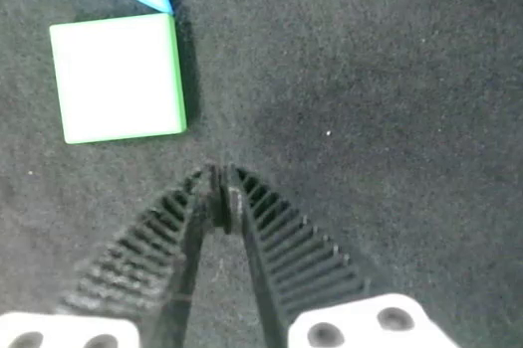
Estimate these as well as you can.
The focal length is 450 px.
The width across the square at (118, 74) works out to 3.6 centimetres.
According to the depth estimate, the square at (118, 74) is 13.2 centimetres from the camera.
